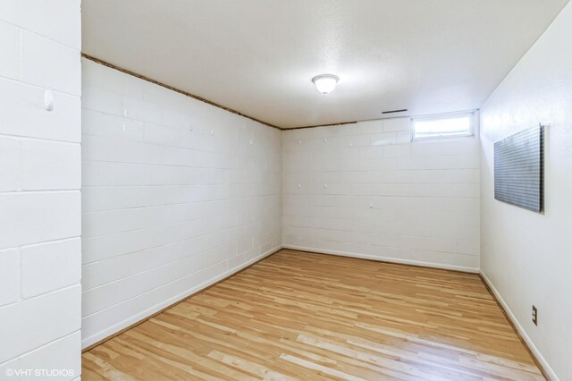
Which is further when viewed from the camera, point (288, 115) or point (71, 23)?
point (288, 115)

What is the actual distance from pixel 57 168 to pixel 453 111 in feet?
15.9

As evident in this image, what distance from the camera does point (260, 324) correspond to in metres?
2.76

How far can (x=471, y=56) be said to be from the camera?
2430 millimetres

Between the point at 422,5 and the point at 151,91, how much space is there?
262 centimetres

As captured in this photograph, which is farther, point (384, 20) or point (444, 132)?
point (444, 132)

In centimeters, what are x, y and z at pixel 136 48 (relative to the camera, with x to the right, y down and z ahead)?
(-124, -117, 229)

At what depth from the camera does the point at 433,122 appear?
4.56 meters

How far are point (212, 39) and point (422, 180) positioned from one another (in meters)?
3.90

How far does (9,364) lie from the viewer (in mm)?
966

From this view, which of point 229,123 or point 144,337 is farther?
point 229,123

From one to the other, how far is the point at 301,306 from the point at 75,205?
8.48 feet

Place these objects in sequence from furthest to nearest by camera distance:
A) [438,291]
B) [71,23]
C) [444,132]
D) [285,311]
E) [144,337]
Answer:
[444,132]
[438,291]
[285,311]
[144,337]
[71,23]

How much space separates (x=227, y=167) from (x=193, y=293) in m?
1.78

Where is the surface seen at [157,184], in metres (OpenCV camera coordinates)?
(-1.41, -0.06, 3.04)

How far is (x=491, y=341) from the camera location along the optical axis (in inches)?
95.7

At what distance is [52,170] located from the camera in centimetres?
108

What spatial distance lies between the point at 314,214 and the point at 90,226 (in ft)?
12.6

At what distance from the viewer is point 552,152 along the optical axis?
6.36 feet

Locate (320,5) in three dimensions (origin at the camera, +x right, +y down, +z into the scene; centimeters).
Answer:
(22, -116, 173)

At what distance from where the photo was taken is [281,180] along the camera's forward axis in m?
5.74

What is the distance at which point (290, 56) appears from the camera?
2.43 m

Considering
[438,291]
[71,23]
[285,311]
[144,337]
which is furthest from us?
[438,291]
